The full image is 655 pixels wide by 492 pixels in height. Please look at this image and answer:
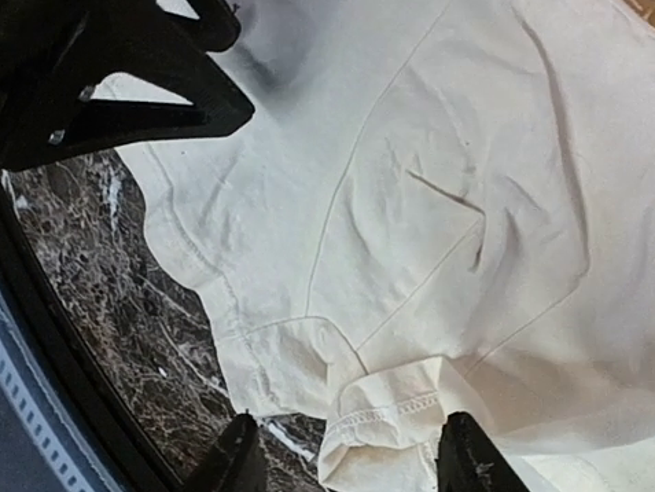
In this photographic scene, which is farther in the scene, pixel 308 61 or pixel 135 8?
pixel 308 61

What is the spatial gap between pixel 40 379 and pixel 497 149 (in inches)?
11.69

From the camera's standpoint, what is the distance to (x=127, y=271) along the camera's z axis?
0.218 meters

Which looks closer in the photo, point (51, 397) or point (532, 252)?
point (532, 252)

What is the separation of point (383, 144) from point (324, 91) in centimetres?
3.1

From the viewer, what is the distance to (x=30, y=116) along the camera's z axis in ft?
0.310

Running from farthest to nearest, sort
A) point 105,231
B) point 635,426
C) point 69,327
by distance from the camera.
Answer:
point 69,327, point 105,231, point 635,426

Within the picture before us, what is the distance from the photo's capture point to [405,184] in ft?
0.526

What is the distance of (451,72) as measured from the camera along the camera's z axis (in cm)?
14.9

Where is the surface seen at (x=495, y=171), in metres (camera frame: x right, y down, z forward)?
(0.055, -0.025, 0.148)

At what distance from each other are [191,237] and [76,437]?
0.171 m

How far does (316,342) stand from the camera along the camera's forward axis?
0.180 metres

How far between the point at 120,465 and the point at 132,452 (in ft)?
0.068

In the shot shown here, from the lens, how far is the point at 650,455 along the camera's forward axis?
0.135 m

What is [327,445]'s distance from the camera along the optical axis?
162 mm

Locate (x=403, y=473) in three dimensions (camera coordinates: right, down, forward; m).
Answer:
(0.025, 0.079, 0.148)

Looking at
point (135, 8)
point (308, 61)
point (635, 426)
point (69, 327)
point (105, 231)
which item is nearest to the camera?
point (135, 8)

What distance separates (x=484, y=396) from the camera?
0.492ft

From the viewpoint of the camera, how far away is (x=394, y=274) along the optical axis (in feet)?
0.543

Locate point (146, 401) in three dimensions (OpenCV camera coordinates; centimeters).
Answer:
(-9.5, 8.2, 22.6)

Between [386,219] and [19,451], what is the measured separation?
13.55 inches

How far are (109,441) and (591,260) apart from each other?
26.8 cm
